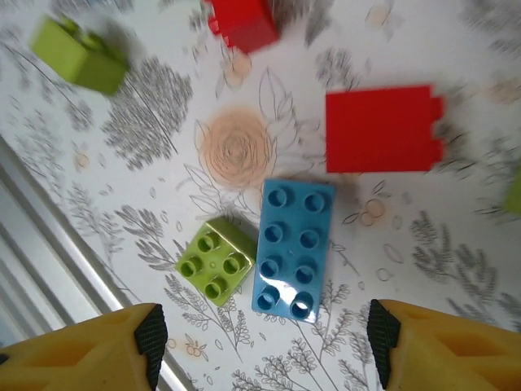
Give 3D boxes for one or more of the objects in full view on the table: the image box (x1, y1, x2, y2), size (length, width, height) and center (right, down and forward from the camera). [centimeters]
green toy brick: [32, 17, 129, 94]; [3.2, 2.5, 3.2]; [-9.2, -7.4, 16.9] cm
green toy brick: [176, 217, 256, 306]; [3.2, 3.1, 2.4]; [-1.9, 3.2, 16.2] cm

